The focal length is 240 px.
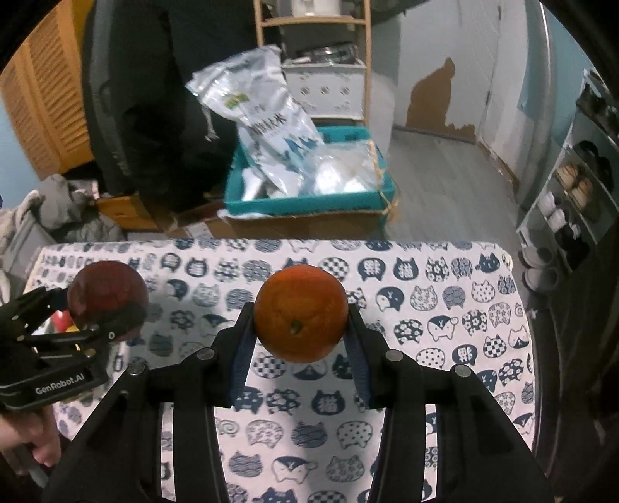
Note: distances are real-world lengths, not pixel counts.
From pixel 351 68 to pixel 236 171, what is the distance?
15.74 inches

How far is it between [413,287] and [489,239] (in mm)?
832

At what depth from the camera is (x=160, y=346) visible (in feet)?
0.87

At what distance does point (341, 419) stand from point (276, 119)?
57.0 centimetres

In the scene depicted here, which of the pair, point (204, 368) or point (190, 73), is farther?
point (190, 73)

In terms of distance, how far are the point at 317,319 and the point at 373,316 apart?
226 mm

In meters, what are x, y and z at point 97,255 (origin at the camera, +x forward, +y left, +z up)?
(0.374, 0.430, -0.010)

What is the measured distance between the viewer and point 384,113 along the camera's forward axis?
86.0cm

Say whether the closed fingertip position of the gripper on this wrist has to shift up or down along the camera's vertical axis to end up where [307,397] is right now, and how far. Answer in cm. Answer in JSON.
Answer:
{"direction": "down", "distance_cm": 13.6}

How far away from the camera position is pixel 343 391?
0.24m

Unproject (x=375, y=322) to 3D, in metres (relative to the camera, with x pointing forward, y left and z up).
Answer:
(0.288, -0.099, -0.093)

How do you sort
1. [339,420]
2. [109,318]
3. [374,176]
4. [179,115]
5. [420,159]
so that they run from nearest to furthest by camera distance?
[109,318] < [339,420] < [374,176] < [179,115] < [420,159]

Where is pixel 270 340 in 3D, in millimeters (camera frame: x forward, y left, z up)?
(95, 12, -38)

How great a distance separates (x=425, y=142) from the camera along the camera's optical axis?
4.118 feet

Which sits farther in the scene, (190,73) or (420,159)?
(420,159)

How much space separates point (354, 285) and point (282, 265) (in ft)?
0.34

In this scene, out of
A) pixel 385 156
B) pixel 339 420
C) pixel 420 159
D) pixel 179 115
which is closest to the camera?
pixel 339 420

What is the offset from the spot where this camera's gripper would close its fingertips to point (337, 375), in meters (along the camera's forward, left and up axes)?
(0.127, -0.044, -0.113)

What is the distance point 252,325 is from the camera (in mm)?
103

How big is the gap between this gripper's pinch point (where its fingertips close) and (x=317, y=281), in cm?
3.6

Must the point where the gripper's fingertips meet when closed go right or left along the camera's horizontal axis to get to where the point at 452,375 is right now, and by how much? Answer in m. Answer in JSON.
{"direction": "right", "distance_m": 0.050}

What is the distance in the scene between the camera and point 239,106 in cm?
39.4

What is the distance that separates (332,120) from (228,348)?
0.68m

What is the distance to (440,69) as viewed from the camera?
924 millimetres

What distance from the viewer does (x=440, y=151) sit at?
3.929ft

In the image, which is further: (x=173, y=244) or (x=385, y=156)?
(x=385, y=156)

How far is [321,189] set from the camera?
46.9cm
